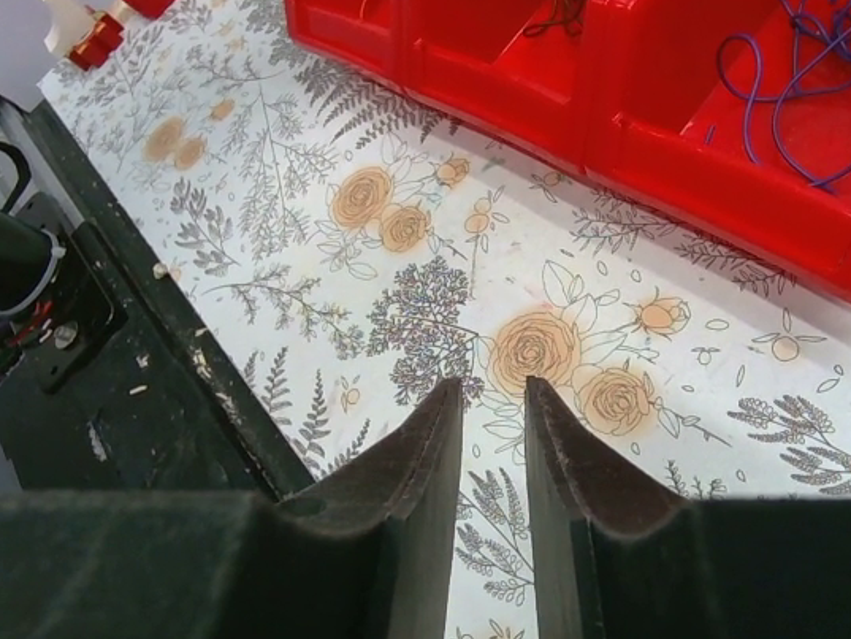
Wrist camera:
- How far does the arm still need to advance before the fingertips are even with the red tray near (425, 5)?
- 219 mm
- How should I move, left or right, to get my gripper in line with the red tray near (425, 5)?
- left
